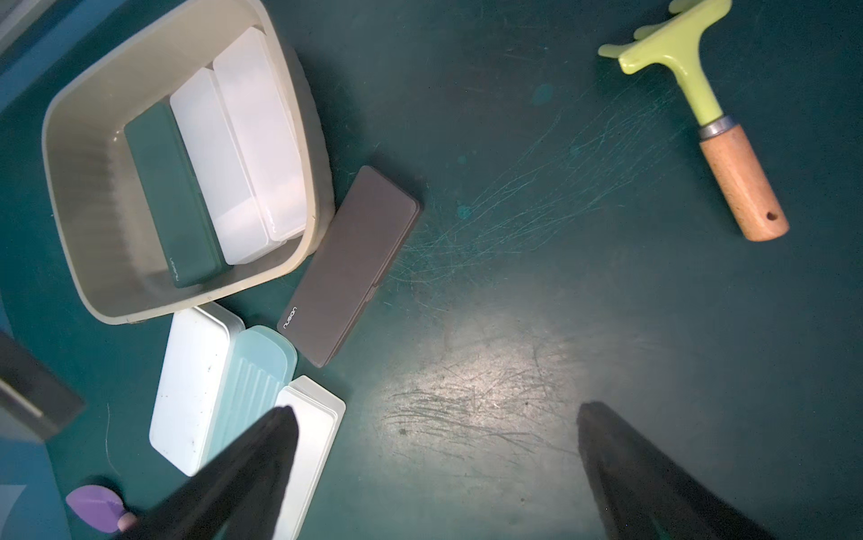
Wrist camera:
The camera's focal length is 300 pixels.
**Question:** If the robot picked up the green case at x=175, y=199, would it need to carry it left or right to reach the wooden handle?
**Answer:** Right.

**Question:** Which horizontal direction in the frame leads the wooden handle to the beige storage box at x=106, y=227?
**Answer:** Left.

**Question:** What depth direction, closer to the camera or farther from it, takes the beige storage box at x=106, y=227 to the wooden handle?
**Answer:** Closer.

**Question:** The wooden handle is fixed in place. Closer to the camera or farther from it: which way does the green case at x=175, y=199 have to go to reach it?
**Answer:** Closer.

